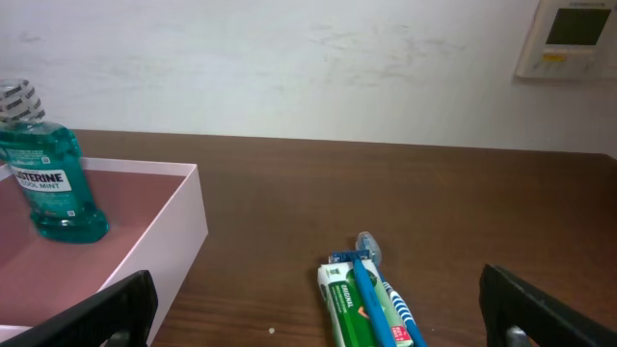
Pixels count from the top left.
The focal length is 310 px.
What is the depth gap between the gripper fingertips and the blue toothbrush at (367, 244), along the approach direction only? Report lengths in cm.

About 19.6 centimetres, forward only.

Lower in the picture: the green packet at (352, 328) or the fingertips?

In the picture, the green packet at (352, 328) appears lower than the fingertips.

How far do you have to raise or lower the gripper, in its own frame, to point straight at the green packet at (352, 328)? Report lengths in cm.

The gripper's vertical error to the green packet at (352, 328), expressed in its own frame, is 13.7 centimetres down.

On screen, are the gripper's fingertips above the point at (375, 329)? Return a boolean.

True.

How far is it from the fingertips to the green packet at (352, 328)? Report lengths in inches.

About 6.7 inches.

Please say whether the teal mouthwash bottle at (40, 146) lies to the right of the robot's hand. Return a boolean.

False

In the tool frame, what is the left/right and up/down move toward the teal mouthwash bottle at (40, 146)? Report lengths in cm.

The gripper should go 24.5 centimetres to the left and 2.5 centimetres down.

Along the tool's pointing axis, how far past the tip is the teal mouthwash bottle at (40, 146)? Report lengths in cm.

About 19.5 centimetres, forward only.

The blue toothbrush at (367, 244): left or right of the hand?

Pretty sure it's right.

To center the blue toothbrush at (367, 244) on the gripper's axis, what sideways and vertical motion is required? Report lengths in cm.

Aligning the claw with the blue toothbrush at (367, 244) in the tool frame takes 6.4 centimetres to the right and 13.3 centimetres down.

